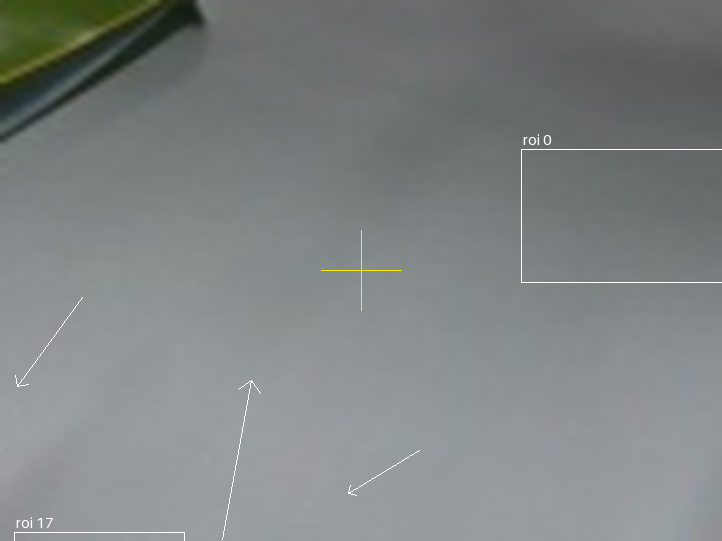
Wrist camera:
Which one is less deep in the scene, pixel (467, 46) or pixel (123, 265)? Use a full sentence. In the depth comparison of pixel (467, 46) and pixel (123, 265), the closer one is pixel (123, 265).
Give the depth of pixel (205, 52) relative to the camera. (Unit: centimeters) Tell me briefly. Pixel (205, 52) appears at a camera distance of 24.1 centimeters.
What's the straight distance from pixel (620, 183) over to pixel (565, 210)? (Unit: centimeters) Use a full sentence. The vector from pixel (620, 183) to pixel (565, 210) has a length of 1.4 centimeters.
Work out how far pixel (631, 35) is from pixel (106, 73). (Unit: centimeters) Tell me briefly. As the crow flies, pixel (631, 35) to pixel (106, 73) is 11.0 centimeters.
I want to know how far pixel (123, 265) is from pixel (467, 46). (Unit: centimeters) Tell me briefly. Going straight from pixel (123, 265) to pixel (467, 46) covers 9.0 centimeters.
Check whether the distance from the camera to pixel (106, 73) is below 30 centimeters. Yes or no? yes
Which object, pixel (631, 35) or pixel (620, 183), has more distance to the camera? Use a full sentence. In terms of distance to the camera, between pixel (631, 35) and pixel (620, 183) the larger belongs to pixel (631, 35).
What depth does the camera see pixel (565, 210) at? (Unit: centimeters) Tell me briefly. The camera sees pixel (565, 210) at a depth of 21.3 centimeters.
